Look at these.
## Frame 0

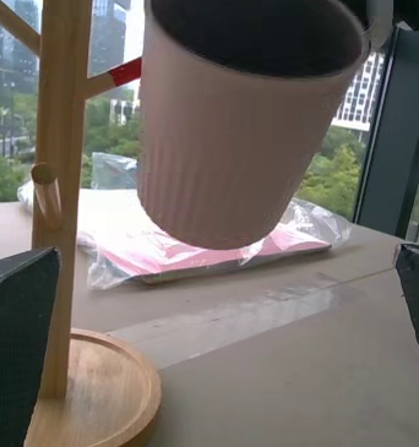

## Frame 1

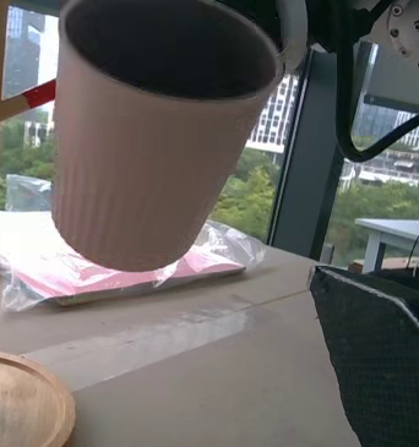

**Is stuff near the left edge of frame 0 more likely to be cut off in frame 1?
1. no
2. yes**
2

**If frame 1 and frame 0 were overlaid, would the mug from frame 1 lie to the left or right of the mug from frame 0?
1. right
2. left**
2

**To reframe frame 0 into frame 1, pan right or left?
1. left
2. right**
2

